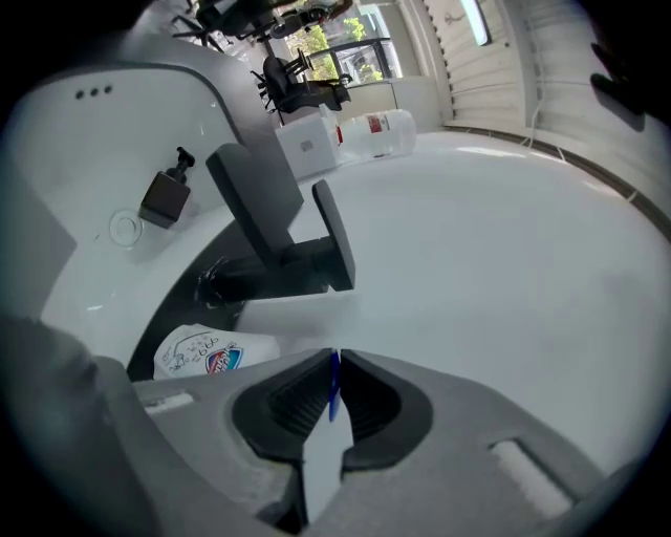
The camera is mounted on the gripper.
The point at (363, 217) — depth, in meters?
about 0.322 meters

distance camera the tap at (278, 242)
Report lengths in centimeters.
about 13.7 centimeters

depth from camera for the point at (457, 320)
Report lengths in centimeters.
about 13.3 centimeters

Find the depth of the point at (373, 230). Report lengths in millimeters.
about 278 millimeters

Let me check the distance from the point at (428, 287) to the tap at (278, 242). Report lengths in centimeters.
about 17.0 centimeters

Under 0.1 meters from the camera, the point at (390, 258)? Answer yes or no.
no

